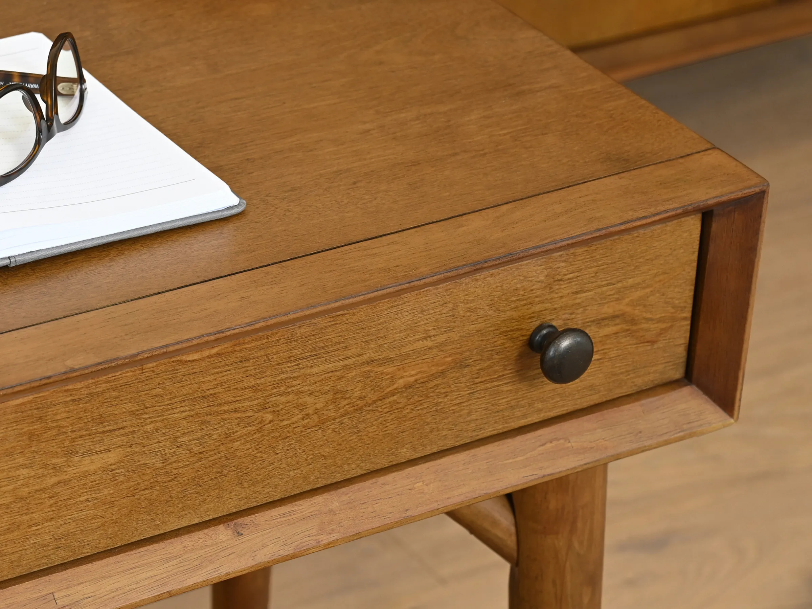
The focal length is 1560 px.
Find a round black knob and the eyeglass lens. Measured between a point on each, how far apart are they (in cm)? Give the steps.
Round black knob: at (562, 352), depth ≈ 76.1 cm
Eyeglass lens: at (67, 84), depth ≈ 85.0 cm
Difference across the image ≈ 29.8 cm
Depth difference = 85.0 - 76.1 = 8.9 cm
Total distance = sqrt(difference across the image^2 + depth difference^2) = sqrt(29.8^2 + 8.9^2) = 31.1 cm
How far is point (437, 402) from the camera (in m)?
0.778
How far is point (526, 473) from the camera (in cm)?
80.0
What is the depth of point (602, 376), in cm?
81.4
